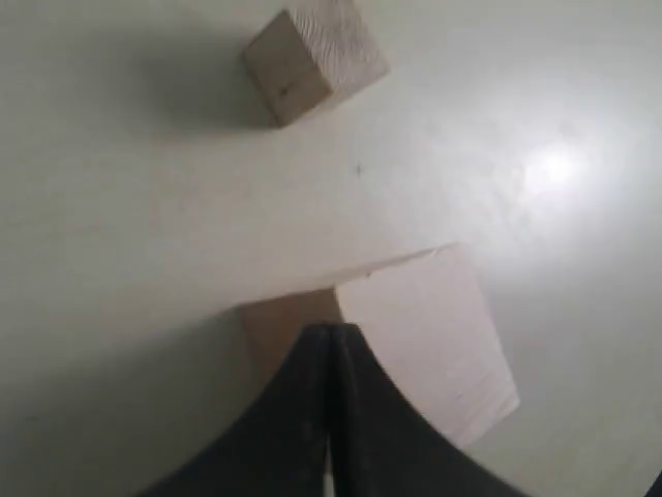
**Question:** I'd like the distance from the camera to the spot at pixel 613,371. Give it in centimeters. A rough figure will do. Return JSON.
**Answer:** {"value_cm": 43}

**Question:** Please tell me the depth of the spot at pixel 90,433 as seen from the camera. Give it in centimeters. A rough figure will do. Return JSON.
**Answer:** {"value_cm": 20}

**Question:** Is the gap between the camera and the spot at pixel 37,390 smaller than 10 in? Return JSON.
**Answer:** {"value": true}

